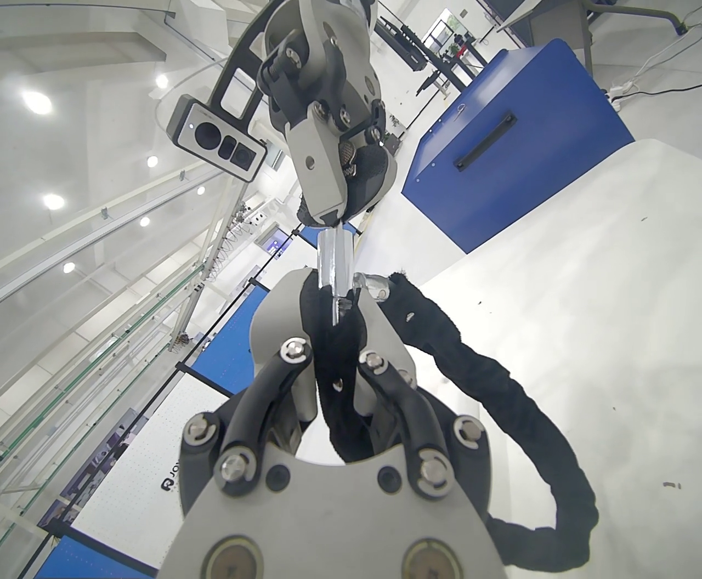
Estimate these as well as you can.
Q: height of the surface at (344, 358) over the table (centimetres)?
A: 28.4 centimetres
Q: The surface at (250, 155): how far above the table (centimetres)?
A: 40.3 centimetres
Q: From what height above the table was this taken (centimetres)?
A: 32.4 centimetres
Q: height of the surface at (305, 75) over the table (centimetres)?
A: 37.3 centimetres
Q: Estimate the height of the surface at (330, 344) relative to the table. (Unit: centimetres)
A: 29.1 centimetres
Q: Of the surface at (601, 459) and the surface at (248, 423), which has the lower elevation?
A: the surface at (601, 459)
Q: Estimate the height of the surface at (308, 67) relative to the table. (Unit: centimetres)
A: 37.3 centimetres
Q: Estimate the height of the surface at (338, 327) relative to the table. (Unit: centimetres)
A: 29.2 centimetres
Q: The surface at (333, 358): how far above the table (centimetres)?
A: 28.7 centimetres
